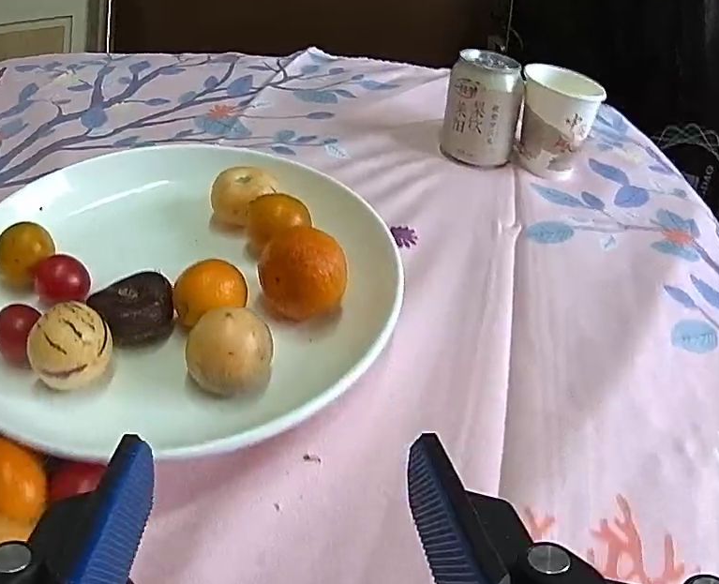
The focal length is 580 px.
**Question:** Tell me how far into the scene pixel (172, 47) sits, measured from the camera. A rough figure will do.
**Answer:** 118cm

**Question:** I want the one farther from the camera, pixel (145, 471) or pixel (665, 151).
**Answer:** Pixel (665, 151)

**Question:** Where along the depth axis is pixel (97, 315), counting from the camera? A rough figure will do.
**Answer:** 25cm

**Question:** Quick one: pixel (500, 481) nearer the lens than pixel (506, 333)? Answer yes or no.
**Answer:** Yes

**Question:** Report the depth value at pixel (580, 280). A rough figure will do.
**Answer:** 36cm

